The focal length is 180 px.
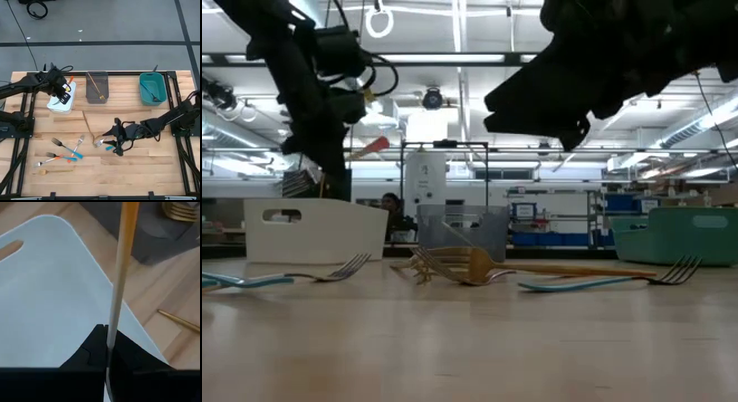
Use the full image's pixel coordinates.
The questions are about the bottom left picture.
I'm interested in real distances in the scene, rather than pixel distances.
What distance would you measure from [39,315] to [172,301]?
0.17 metres

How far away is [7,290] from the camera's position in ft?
0.67

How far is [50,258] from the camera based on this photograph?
8.64 inches

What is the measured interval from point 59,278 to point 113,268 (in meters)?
0.07

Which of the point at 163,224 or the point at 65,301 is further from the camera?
the point at 163,224

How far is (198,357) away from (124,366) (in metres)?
0.22

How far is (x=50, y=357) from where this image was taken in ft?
0.68

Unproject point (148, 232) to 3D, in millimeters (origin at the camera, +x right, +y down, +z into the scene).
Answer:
(66, -96, 251)

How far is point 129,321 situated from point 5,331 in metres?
0.15

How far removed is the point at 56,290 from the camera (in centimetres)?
21.7

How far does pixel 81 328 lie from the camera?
21.7 cm

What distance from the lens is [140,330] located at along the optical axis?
23.0cm

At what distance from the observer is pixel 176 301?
24.7 centimetres

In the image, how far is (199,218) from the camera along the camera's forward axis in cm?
26.2

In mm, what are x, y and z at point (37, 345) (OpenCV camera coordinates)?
(-73, 51, 205)

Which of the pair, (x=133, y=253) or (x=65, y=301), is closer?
(x=65, y=301)

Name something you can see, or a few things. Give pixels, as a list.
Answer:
- orange-handled utensil (121, 263)

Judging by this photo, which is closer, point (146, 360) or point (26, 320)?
point (146, 360)
